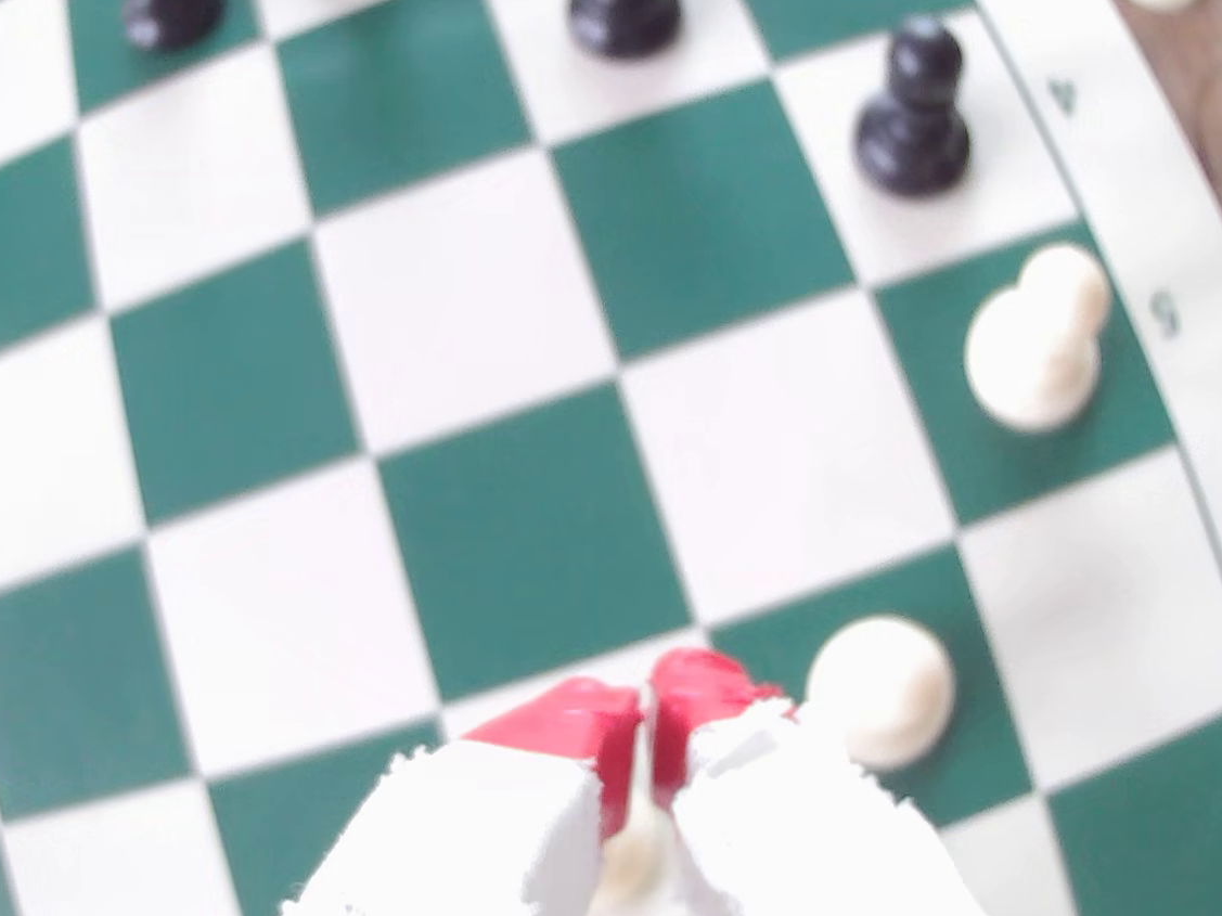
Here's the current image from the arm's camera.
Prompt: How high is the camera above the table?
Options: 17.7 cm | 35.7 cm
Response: 17.7 cm

